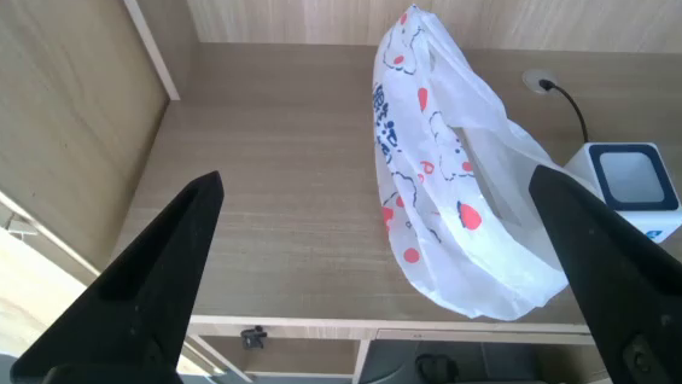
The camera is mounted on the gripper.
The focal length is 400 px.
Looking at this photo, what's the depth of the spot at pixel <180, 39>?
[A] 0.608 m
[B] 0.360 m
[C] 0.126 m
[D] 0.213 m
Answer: A
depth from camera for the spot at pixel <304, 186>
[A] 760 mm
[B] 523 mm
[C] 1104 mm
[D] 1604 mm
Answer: B
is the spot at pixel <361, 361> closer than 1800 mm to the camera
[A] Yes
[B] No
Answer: A
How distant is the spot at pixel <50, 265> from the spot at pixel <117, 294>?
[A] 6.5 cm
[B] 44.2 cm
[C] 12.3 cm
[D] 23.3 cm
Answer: B
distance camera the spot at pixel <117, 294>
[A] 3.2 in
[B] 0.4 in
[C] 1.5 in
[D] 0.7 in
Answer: A
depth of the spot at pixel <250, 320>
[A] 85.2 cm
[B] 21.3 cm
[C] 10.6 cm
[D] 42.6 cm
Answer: D
